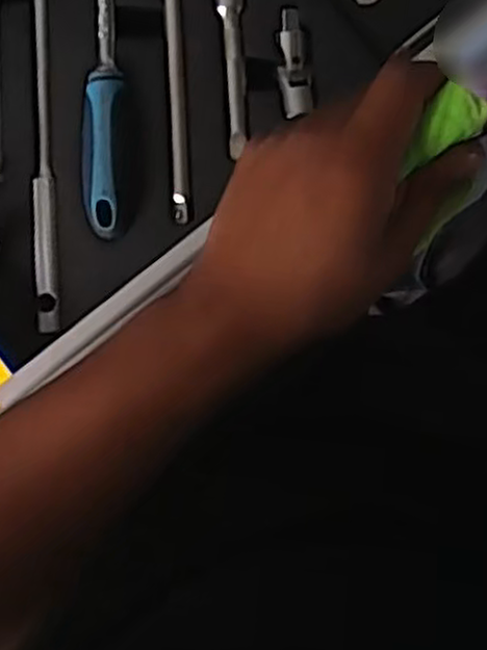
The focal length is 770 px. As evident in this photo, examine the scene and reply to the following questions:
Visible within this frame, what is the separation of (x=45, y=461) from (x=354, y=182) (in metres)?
0.167

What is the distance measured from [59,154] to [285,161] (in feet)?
0.741

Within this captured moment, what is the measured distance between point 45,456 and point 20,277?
0.607ft

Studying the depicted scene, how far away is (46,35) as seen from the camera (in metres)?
0.478

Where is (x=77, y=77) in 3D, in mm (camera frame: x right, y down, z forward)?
(-105, -156, 473)

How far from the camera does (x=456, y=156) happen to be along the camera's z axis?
0.296m

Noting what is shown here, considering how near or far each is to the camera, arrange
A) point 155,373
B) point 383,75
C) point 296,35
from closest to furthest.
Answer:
point 383,75
point 155,373
point 296,35

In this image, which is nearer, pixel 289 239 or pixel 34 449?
pixel 289 239

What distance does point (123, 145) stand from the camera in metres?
0.466

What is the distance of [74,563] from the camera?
354 mm

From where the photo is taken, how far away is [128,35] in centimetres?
47.3

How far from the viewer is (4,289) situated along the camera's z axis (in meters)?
0.481

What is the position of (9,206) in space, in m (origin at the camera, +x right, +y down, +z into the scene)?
(-0.145, -0.075, 0.482)

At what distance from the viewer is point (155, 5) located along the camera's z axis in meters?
0.473

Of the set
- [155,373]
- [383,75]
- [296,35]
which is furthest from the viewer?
[296,35]

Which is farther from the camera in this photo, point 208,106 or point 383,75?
point 208,106

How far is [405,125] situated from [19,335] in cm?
28.9

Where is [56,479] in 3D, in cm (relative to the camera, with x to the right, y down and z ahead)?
(-7.6, 6.2, 33.1)

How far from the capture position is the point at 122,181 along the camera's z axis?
469 millimetres

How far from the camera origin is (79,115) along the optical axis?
47.3 centimetres

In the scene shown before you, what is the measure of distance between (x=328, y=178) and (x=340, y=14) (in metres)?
0.229

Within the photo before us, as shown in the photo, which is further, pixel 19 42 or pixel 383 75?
pixel 19 42

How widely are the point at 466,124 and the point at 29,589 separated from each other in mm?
265
